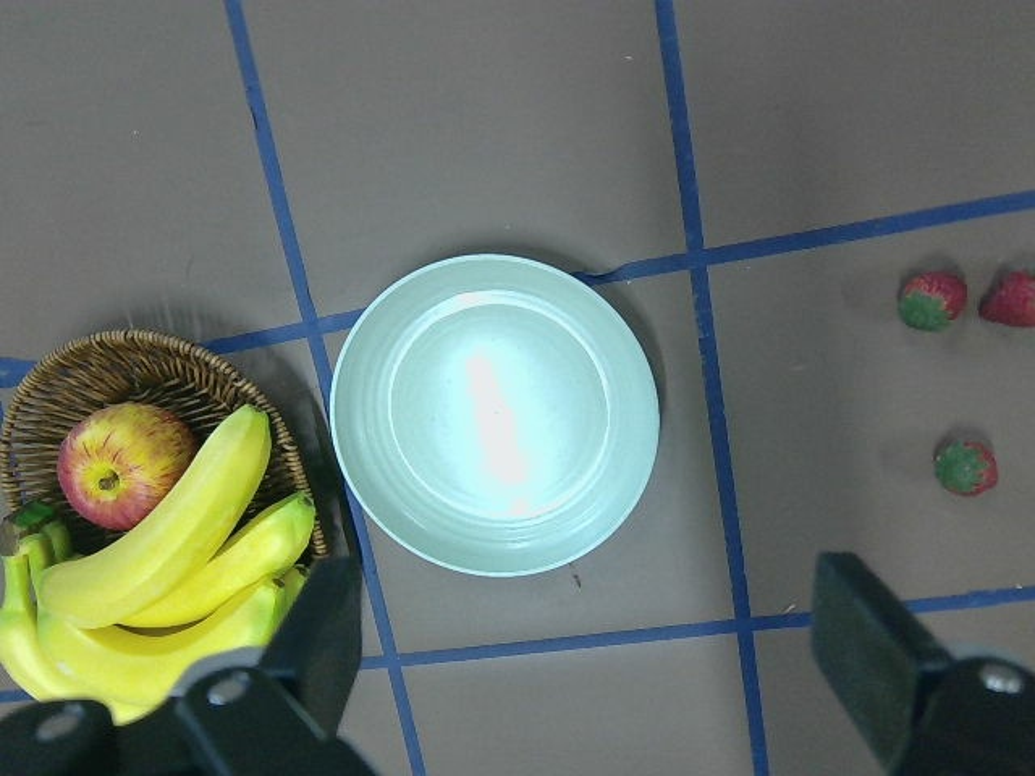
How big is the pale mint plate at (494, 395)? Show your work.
Physical size ≈ 19.4 cm
Opposite edges: (332, 415), (657, 415)
Apparent size = 657 - 332 = 325 px
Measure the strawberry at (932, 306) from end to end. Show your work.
Physical size ≈ 3.2 cm
Opposite edges: (932, 272), (932, 330)
Apparent size = 330 - 272 = 58 px
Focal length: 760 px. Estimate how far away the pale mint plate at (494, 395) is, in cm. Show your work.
Distance from the camera = focal length × physical size / apparent size = 760 × 19.4 / 325 = 45.4 cm
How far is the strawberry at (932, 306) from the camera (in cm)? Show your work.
Distance from the camera = focal length × physical size / apparent size = 760 × 3.2 / 58 = 41.9 cm
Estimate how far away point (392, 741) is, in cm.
53.7
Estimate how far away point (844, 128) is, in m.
0.410
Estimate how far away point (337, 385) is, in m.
0.452
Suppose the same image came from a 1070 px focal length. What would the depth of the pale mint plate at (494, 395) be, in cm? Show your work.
Distance from the camera = focal length × physical size / apparent size = 1070 × 19.4 / 325 = 63.9 cm
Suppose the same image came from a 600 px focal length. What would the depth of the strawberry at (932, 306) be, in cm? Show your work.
Distance from the camera = focal length × physical size / apparent size = 600 × 3.2 / 58 = 33.1 cm
